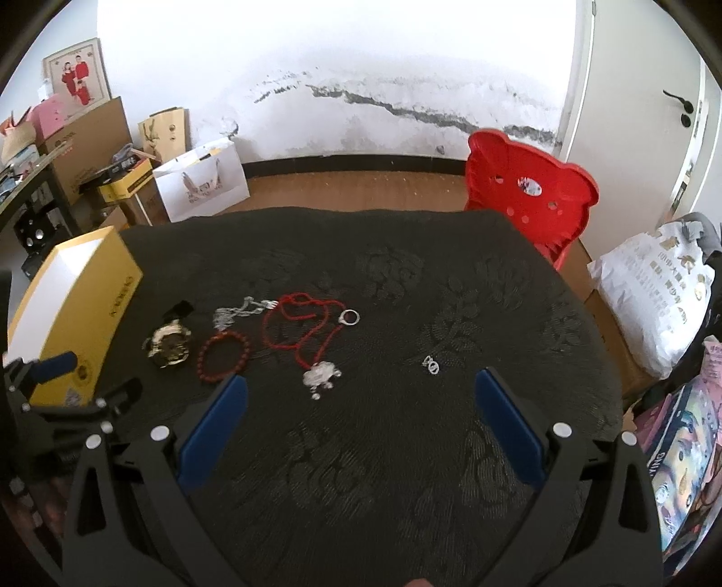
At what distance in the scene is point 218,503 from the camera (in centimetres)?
17.2

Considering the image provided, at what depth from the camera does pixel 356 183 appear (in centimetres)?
140.5

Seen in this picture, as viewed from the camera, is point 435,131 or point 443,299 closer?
point 443,299

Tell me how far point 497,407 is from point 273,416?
8.29 inches

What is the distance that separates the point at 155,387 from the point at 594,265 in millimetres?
1007

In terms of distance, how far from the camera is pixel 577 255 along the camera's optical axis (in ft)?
3.545

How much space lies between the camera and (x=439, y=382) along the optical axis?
0.838 feet

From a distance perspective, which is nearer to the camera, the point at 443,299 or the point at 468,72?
the point at 443,299

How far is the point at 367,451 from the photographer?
0.214 meters

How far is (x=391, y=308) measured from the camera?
31.4 cm

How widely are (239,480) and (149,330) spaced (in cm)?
23.7

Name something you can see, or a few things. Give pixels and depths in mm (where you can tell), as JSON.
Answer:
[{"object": "small silver ring", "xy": [431, 365]}, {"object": "dark patterned cloth", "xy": [361, 452], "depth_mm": 214}]

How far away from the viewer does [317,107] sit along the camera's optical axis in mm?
1210

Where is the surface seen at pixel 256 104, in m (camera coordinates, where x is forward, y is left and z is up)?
(1.166, 0.579, 1.044)

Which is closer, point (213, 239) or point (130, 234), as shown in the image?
point (213, 239)

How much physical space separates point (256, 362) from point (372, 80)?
4.721 ft

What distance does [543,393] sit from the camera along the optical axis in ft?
0.774

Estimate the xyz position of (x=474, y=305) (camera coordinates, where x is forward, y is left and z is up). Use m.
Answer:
(0.315, -0.134, -0.012)
